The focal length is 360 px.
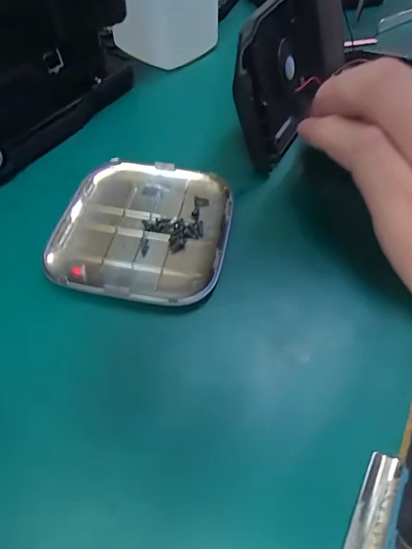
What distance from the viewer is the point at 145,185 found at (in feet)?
0.54

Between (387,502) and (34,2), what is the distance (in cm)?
21.6

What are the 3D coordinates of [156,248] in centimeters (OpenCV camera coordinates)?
(-2.0, -1.1, 14.8)

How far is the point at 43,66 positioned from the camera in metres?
0.17

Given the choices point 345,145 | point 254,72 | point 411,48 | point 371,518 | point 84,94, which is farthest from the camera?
point 411,48

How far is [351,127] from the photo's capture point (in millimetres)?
132

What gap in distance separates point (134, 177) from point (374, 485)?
0.15 m

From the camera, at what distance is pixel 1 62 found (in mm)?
147

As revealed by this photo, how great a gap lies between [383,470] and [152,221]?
0.391 feet

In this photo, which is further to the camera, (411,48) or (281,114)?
(411,48)

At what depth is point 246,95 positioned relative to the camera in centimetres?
16.0

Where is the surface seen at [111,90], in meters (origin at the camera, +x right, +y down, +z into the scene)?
(-0.054, -0.106, 0.206)

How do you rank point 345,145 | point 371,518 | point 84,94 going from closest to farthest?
point 371,518, point 345,145, point 84,94

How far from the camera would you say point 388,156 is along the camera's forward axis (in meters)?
0.12

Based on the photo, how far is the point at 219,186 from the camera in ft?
0.54

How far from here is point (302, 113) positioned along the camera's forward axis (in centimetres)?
19.9

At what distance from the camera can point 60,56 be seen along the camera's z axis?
0.17m

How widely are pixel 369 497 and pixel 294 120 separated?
0.18 m

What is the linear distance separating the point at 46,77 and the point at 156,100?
0.07m

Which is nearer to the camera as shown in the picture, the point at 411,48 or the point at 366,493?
the point at 366,493

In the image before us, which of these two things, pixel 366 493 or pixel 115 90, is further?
pixel 115 90

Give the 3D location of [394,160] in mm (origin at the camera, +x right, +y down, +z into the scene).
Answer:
(65, -40, 124)

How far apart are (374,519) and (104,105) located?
8.73 inches
